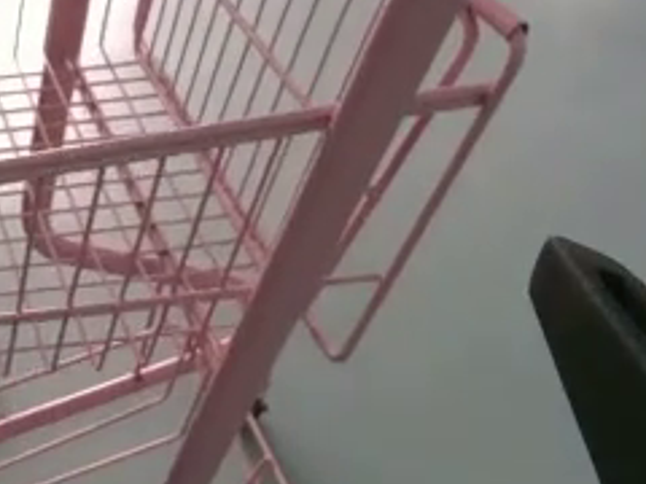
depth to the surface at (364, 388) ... 1.22 m
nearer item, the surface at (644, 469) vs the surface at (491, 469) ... the surface at (644, 469)
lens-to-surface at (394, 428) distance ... 1.18 m
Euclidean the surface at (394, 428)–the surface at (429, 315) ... 0.21 m
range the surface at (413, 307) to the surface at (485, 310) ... 0.11 m
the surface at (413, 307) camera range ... 1.33 m
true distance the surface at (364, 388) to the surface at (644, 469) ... 1.13 m
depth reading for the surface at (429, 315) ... 1.33 m
